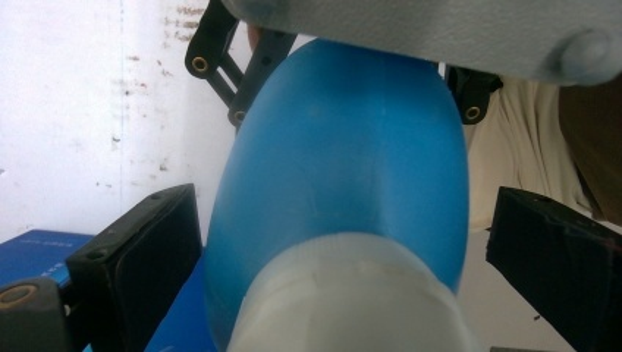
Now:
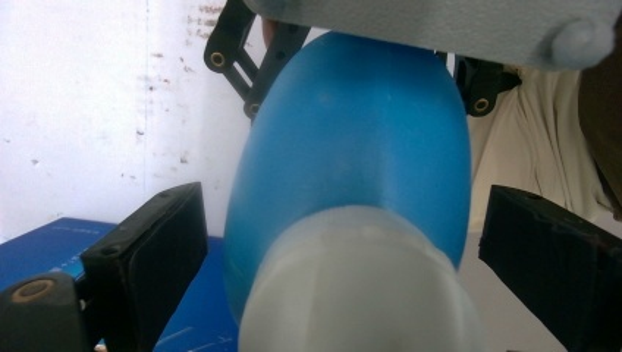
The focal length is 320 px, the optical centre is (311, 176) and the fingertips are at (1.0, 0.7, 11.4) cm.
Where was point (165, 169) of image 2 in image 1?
[143, 177]
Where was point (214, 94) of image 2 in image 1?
[196, 99]
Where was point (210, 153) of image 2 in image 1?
[192, 160]
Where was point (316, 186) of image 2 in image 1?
[305, 211]
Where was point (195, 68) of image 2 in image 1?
[174, 71]
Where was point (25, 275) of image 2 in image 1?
out of view
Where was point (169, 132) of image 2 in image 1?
[147, 139]
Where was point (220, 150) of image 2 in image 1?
[202, 156]
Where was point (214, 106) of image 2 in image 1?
[196, 111]
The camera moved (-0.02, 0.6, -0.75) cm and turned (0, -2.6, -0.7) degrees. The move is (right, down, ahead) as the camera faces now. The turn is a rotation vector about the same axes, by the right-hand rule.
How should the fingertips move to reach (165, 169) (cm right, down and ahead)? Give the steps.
Same point in image 1: (143, 177)
Lens distortion: small
Corrected for the turn = (143, 177) rotated by (0, 2.6, 0.7) degrees = (161, 175)
Disparity in y = 175 - 169 = 6 px, too small to triangulate
Depth ≈ 32.8 cm
Right of the camera = (x - centre x) * depth / focal length = (165 - 311) * 32.8 / 320 = -15.0 cm
Down from the camera = (y - centre y) * depth / focal length = (169 - 176) * 32.8 / 320 = -0.7 cm
Offset = (right, down, depth) - fingertips = (-15.0, -0.7, 32.8) - (1.0, 0.7, 11.4) = (-16.0, -1.4, 21.4) cm
Between the fingers? no
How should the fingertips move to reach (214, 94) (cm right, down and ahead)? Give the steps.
Same point in image 1: (196, 99)
Lens distortion: small
Corrected for the turn = (196, 99) rotated by (0, 2.6, 0.7) degrees = (213, 99)
Disparity in y = 99 - 94 = 5 px, too small to triangulate
Depth ≈ 31.0 cm
Right of the camera = (x - centre x) * depth / focal length = (214 - 311) * 31.0 / 320 = -9.4 cm
Down from the camera = (y - centre y) * depth / focal length = (94 - 176) * 31.0 / 320 = -7.9 cm
Offset = (right, down, depth) - fingertips = (-9.4, -7.9, 31.0) - (1.0, 0.7, 11.4) = (-10.4, -8.6, 19.6) cm
Between the fingers? no
